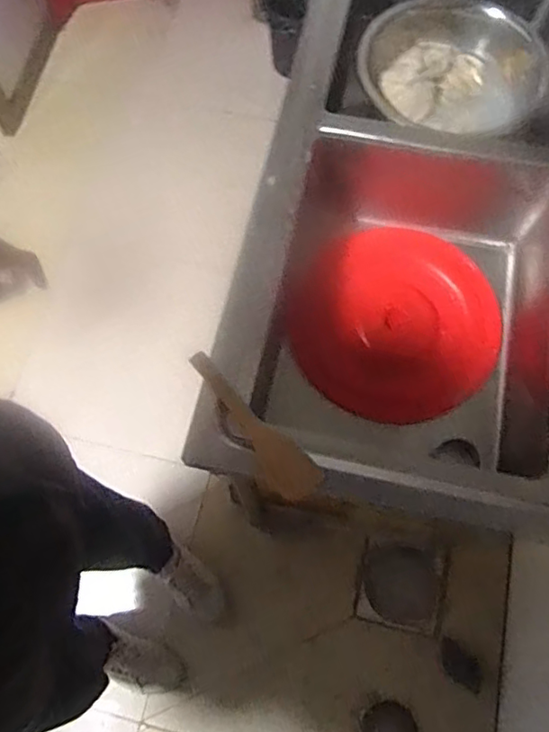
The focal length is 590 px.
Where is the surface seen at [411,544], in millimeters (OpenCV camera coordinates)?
(327, 426, 1396)

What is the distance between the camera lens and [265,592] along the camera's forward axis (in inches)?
55.21

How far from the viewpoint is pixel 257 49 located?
2.046m

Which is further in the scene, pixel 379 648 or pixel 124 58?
pixel 124 58

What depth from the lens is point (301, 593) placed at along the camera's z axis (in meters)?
1.400

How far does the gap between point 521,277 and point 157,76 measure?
5.180 ft

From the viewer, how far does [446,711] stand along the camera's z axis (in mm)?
1319

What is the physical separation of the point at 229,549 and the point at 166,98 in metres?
1.538

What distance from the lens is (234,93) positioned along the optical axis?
2.028m

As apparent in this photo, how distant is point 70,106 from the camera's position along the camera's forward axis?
6.698ft

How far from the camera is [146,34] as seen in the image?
210.7cm

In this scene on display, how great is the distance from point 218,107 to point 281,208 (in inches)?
50.98

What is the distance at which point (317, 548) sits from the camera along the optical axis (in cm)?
142.3

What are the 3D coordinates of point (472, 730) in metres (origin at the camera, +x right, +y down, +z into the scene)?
(0.442, 0.813, 1.303)

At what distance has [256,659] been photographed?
1.364 m

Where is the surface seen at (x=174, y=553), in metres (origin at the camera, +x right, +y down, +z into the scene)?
(-0.232, 0.433, 1.351)

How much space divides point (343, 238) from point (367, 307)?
0.443ft

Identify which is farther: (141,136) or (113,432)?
(141,136)

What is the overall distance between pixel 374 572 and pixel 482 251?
2.598 ft

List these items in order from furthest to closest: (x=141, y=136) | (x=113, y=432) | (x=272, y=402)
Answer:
(x=141, y=136)
(x=113, y=432)
(x=272, y=402)

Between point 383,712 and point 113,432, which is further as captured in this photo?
point 113,432

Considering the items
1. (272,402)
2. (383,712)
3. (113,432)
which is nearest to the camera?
(272,402)

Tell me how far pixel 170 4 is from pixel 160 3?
3.6cm
